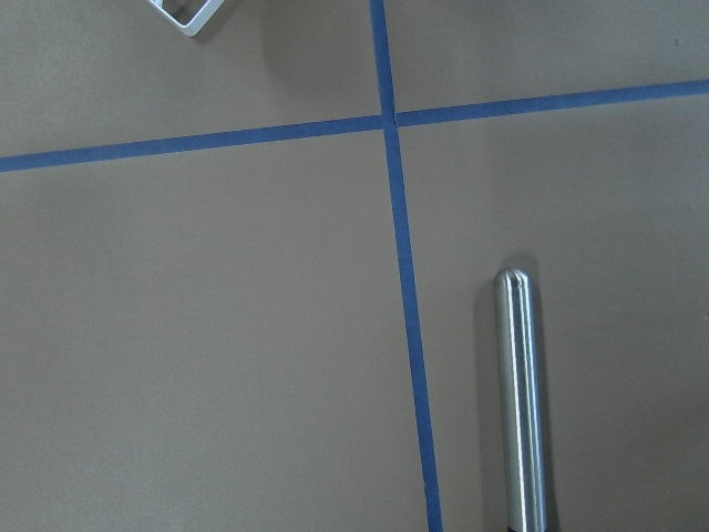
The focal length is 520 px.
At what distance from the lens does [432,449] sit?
0.36m

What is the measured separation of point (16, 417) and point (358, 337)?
0.803 feet

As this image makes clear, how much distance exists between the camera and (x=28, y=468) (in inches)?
14.09

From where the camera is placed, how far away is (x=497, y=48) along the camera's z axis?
0.35m

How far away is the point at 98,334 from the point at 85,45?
0.650 ft

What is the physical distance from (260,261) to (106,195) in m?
0.12

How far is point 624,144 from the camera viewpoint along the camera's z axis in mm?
357

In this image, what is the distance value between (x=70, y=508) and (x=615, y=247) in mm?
422

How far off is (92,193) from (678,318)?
0.42m

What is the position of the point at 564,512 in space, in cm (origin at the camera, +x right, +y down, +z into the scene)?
(14.7, 17.2, 36.2)

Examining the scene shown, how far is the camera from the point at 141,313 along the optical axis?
14.03 inches

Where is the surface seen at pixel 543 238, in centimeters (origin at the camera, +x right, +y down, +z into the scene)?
(13.1, -2.1, 35.8)

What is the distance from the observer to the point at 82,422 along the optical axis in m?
0.36

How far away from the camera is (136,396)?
357mm

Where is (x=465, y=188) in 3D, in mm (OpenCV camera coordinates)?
(77, -55, 357)

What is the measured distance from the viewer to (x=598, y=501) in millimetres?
362

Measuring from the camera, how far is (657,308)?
359 mm

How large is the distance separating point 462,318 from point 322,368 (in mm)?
103
